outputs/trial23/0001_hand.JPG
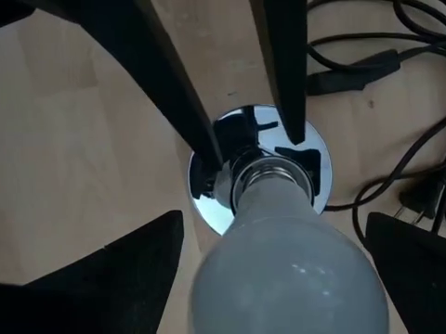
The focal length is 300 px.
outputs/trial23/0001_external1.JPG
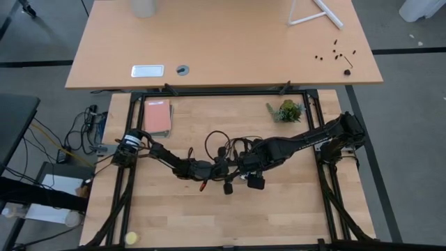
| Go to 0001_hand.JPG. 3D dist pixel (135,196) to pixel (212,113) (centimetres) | 8 |
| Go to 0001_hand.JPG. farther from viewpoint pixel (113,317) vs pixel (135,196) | pixel (135,196) |
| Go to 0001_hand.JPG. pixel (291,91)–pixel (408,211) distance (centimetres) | 19 |
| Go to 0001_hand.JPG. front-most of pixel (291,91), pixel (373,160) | pixel (291,91) |
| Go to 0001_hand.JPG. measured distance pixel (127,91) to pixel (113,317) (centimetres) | 18 |
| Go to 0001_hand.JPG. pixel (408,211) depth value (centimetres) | 23 |
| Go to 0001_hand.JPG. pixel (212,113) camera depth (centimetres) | 22 |
